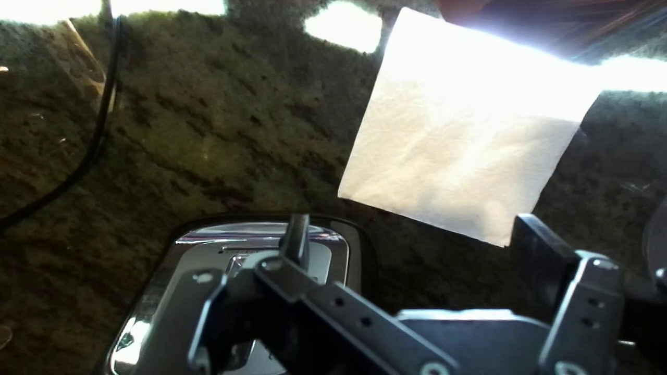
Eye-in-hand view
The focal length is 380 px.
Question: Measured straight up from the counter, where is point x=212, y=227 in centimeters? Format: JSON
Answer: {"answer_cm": 3.9}

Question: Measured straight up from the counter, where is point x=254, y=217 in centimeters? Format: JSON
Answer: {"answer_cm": 2.9}

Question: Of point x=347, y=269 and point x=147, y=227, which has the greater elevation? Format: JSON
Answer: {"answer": "point x=347, y=269"}

